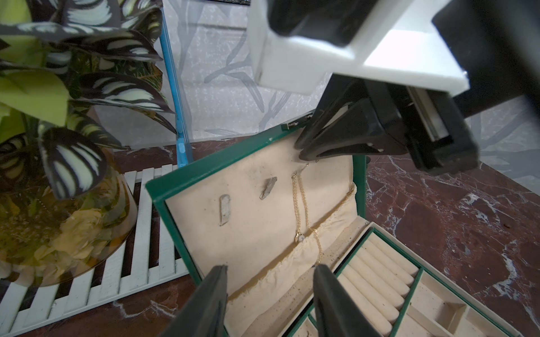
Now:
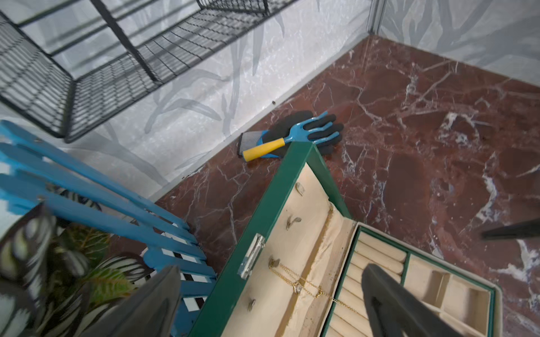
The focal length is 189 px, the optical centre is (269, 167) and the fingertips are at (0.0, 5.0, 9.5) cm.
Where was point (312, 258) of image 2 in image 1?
[323, 219]
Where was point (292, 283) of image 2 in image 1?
[297, 225]
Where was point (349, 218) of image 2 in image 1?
[363, 217]
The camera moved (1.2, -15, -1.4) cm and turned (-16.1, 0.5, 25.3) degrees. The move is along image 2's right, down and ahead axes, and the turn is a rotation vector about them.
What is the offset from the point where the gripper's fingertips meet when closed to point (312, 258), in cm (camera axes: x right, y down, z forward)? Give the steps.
Match in image 1: (323, 219)
Lens distortion: small
Without the rotation = (323, 219) rotated by (16.1, -0.5, -25.3) degrees = (326, 139)
Shift in y = 139 - 258 = -119 px
Pixels from centre = 139 - 167 = -28 px
Depth = (focal length * move down - pixels from centre * move ahead) / shift = (189 * (-15) - (-28) * (-1.4)) / (-119) = (-2835 - 39.2) / (-119) = -2874.2 / (-119) = 24.2 cm
Right of the camera ≈ 5.6 cm
Down from the camera ≈ 10.9 cm
From the fingertips = (right, down, depth) - fingertips = (5.6, 10.9, 24.2) - (0.0, 5.0, 9.5) = (5.6, 5.9, 14.7) cm
Would closing now pinch that exact spot? no
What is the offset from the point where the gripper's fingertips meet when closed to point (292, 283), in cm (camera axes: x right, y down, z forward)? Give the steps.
Match in image 1: (297, 225)
Lens distortion: small
Without the rotation = (297, 225) rotated by (16.1, -0.5, -25.3) degrees = (304, 155)
Shift in y = 155 - 283 = -128 px
Pixels from centre = 155 - 167 = -12 px
Depth = (focal length * move down - pixels from centre * move ahead) / shift = (189 * (-15) - (-12) * (-1.4)) / (-128) = (-2835 - 16.8) / (-128) = -2851.8 / (-128) = 22.3 cm
Right of the camera ≈ 2.7 cm
Down from the camera ≈ 12.8 cm
From the fingertips = (right, down, depth) - fingertips = (2.7, 12.8, 22.3) - (0.0, 5.0, 9.5) = (2.7, 7.8, 12.8) cm
Would closing now pinch that exact spot? no
